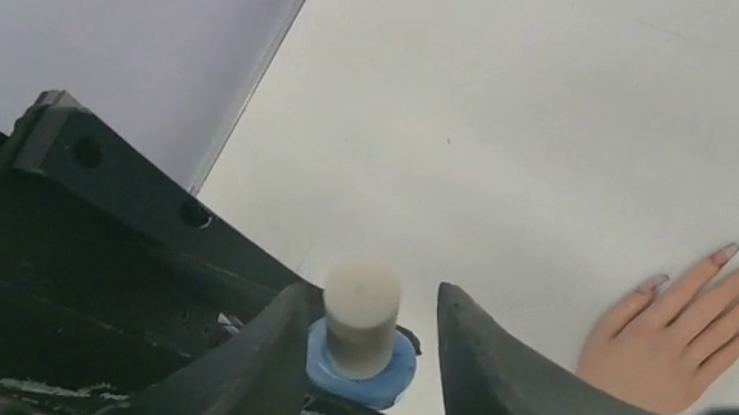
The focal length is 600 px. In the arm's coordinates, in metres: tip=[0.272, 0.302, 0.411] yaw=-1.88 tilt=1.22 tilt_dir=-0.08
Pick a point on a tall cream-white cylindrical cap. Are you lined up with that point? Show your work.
Tall cream-white cylindrical cap: at (364, 285)
Spot straight below the gripper: (624, 358)
Offset right in the image ~ 0.011 m, after correcting for the viewing angle (in raw pixels, the point is left of the landing spot)
Offset up in the image ~ -0.002 m
Image right, in the arm's axes = (cos(yaw), sin(yaw)) = (cos(-1.88), sin(-1.88)) = (-0.304, -0.953)
Image up, in the arm's axes = (-sin(yaw), cos(yaw)) = (0.953, -0.304)
Move = offset right * image right + offset up * image up = 0.011 * (-0.304, -0.953) + (-0.002) * (0.953, -0.304) = (-0.005, -0.010) m
Target = tip + move = (0.272, 0.302) + (-0.005, -0.010) = (0.267, 0.292) m
Distance to move = sqrt((-0.005)**2 + (-0.010)**2) = 0.011 m
Lined up (within 0.02 m)? 0.011 < 0.02, so yes
